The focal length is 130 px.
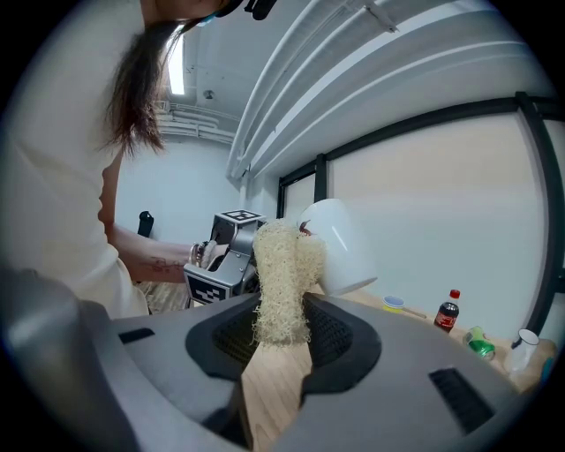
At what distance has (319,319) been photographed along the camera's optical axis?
0.261 feet

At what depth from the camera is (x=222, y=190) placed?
251.1 centimetres

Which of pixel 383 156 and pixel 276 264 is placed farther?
pixel 383 156

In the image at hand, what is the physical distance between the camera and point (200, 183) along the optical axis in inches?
90.77

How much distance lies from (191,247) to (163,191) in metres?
2.894

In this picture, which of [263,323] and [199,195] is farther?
[199,195]

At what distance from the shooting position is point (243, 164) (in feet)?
6.944

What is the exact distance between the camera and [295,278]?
4.01 inches

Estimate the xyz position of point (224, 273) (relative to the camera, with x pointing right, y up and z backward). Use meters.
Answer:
(-0.063, -0.048, -0.132)

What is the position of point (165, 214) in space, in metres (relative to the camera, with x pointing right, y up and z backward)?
(-2.204, 0.264, -2.003)

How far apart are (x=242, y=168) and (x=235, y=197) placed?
0.643 m

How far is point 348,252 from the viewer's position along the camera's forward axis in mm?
120

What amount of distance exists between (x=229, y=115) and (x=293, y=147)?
198.5 centimetres

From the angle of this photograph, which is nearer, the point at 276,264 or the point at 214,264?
the point at 276,264

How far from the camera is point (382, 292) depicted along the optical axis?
0.740m

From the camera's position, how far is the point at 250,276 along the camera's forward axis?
144 millimetres

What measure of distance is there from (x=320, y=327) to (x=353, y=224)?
0.096 meters

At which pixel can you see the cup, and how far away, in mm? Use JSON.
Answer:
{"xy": [337, 246], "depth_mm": 124}

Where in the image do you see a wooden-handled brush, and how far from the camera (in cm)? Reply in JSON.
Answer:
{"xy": [281, 305], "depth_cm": 9.3}
